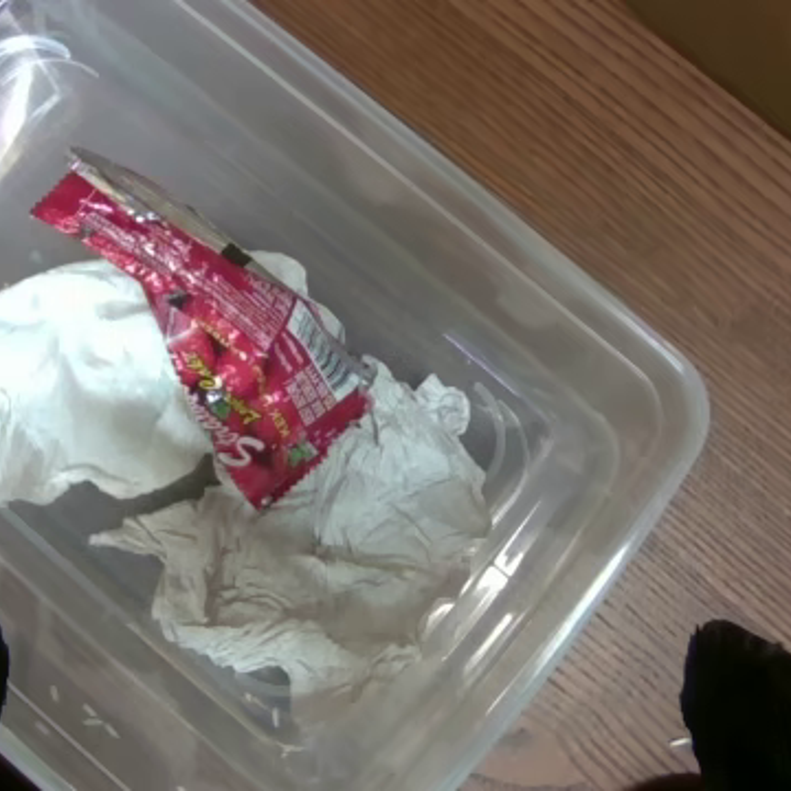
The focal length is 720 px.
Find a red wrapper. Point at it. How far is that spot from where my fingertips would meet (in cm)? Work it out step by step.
Where the fingertips would meet: at (340, 650), depth ~ 9.5 cm
Red wrapper: at (269, 374), depth ~ 24.9 cm
Forward = object depth - fingertip depth = 24.9 - 9.5 = 15.4 cm
Right of the fingertips ~ -2.6 cm
Down from the fingertips ~ -4.2 cm
Distance = sqrt(forward**2 + right**2 + down**2) = sqrt(15.4**2 + (-2.6)**2 + (-4.2)**2) = 16.2 cm
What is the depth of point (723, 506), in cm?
28.4
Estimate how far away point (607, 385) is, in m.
0.273
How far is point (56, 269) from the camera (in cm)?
26.4
